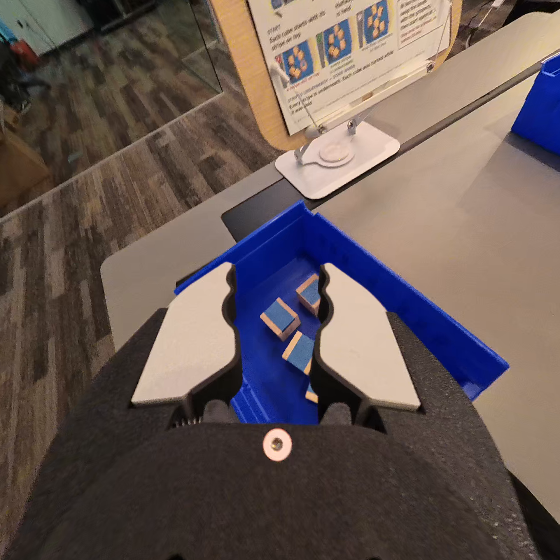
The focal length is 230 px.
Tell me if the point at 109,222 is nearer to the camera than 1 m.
No
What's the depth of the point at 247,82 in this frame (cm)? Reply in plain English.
In camera coordinates, the point at 247,82 has a depth of 28.7 cm.
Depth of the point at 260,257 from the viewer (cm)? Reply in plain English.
The depth of the point at 260,257 is 35.3 cm.
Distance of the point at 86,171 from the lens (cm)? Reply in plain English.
The distance between the lens and the point at 86,171 is 219.6 cm.
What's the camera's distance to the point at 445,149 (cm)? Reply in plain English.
The range from the camera to the point at 445,149 is 45.1 cm.
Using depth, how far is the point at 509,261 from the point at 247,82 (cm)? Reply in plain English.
The estimated distance from the point at 247,82 to the point at 509,261 is 42.5 cm.
